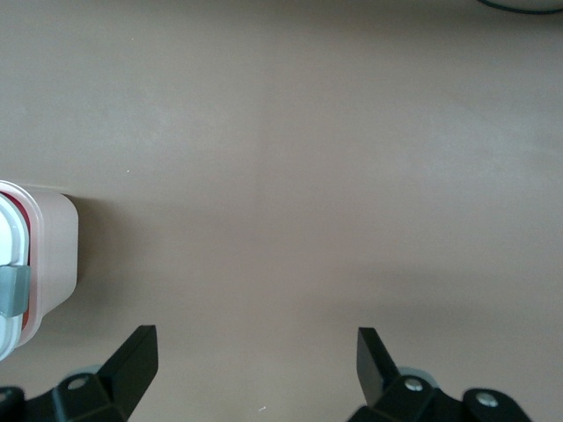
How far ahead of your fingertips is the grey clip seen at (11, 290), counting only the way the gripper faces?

Approximately 10.8 in

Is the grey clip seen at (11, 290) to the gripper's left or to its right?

Left

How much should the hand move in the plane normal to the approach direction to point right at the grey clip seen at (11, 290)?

Left by 13.5 in, down by 2.9 in

